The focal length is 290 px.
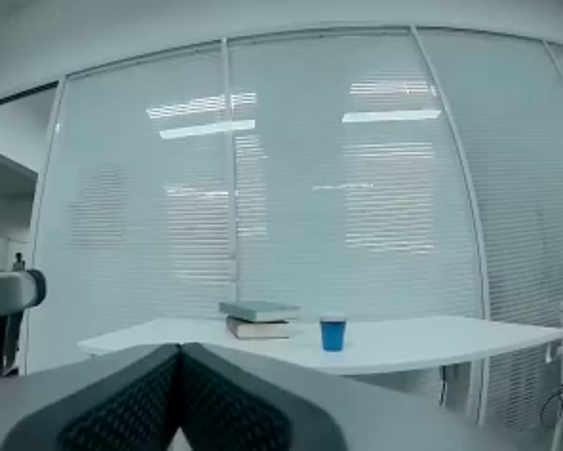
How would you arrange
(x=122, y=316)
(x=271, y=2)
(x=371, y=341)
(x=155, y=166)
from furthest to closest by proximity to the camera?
(x=271, y=2) → (x=155, y=166) → (x=122, y=316) → (x=371, y=341)

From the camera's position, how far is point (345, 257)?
1.254 meters

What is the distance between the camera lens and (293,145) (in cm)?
134.0

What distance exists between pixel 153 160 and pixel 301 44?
1042 mm

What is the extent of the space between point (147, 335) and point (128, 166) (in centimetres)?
89.3

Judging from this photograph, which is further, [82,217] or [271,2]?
[271,2]

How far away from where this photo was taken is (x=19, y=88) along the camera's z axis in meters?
1.333

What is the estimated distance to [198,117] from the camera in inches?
53.14

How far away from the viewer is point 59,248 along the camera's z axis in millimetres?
1181

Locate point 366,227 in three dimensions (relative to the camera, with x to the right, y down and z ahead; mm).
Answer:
(364, 10, 1280)

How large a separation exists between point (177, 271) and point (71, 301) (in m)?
0.593

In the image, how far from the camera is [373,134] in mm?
1364

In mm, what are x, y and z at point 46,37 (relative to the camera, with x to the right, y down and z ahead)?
(-1717, -1483, 1424)

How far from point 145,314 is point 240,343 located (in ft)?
2.016

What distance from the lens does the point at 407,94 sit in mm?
1417

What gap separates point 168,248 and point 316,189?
28.23 inches

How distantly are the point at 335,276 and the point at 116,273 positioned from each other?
983 millimetres

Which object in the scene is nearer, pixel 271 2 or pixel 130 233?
pixel 130 233

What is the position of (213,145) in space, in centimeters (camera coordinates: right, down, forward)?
(-31.4, -38.8, 132.6)

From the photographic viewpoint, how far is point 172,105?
4.456 feet

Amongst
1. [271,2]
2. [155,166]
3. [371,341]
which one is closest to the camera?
[371,341]

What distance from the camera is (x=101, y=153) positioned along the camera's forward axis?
4.227 ft

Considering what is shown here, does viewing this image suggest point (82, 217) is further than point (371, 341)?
Yes
